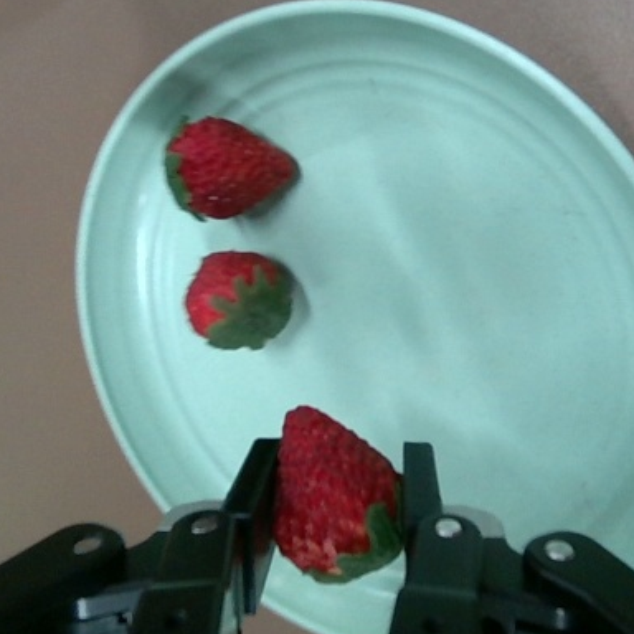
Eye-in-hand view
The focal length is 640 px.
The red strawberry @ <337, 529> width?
2.5 cm
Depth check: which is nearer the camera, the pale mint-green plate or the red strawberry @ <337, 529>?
The red strawberry
